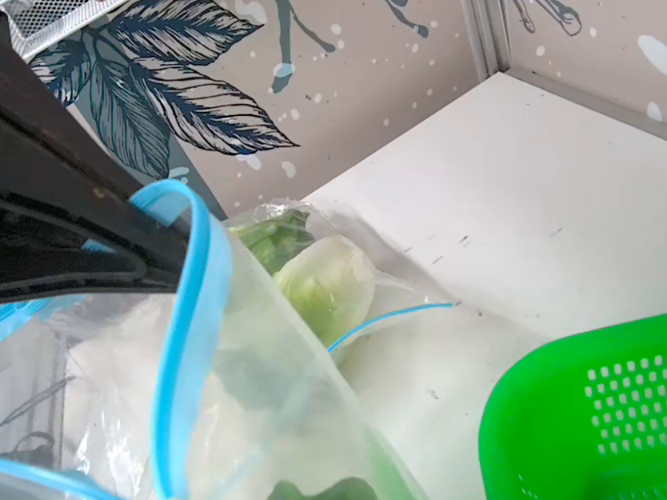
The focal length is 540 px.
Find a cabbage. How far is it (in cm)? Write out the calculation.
Location: (323, 279)
Opposite edges: (305, 248), (360, 322)
Apparent span = √((360 - 305)² + (322 - 248)²) = 92 px
Real span ≈ 8.2 cm
Depth = focal length × real span / apparent span = 540 × 8.2 / 92 = 48.1 cm
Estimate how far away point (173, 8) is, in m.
0.655
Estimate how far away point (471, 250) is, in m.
0.553
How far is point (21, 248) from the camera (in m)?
0.154
